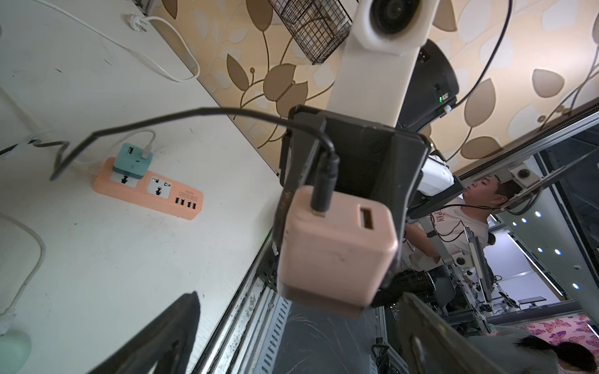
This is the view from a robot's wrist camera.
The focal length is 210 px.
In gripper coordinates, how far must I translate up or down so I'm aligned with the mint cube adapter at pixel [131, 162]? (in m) down 0.025
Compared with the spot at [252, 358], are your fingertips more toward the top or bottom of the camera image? top
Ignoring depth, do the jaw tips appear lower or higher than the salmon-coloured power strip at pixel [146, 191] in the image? lower
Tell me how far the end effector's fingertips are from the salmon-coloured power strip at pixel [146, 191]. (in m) 0.362
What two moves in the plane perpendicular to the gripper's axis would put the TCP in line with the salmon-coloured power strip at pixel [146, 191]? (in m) left 0.254; down 0.076
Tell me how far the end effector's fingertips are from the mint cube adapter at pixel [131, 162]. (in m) 0.349
